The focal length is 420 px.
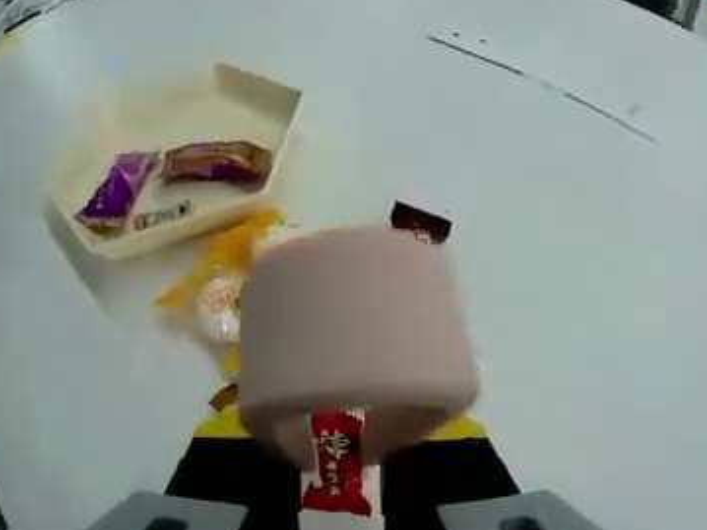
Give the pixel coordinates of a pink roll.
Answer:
(355, 343)

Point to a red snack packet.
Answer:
(337, 463)

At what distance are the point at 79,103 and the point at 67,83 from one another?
3.41 inches

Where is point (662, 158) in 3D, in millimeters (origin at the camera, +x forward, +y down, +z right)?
(306, -91, 296)

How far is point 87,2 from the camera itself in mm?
693

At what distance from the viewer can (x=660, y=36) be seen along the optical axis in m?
0.517

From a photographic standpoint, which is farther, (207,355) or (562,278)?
(562,278)

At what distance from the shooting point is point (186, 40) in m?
0.462

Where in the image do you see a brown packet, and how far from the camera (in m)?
(215,158), 0.269 m

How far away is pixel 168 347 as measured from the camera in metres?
0.213

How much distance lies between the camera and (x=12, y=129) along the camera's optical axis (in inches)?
14.32

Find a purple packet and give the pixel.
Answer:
[117,186]

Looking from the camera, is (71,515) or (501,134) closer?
(71,515)

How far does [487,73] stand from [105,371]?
0.427 m

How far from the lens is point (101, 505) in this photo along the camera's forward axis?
15.7 centimetres

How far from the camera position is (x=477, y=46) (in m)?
0.424

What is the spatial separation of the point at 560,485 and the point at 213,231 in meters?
0.249

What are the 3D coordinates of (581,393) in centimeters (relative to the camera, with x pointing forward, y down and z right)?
(19.3, 7.2, 12.2)

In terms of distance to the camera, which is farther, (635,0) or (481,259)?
(635,0)

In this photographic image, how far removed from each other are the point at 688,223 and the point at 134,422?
0.409 metres

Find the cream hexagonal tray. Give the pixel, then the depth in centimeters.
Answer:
[146,132], 32.4 centimeters

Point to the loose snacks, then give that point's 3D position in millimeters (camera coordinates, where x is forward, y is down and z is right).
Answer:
[227, 292], at (213, 15, -66)

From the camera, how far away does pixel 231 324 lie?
204 mm
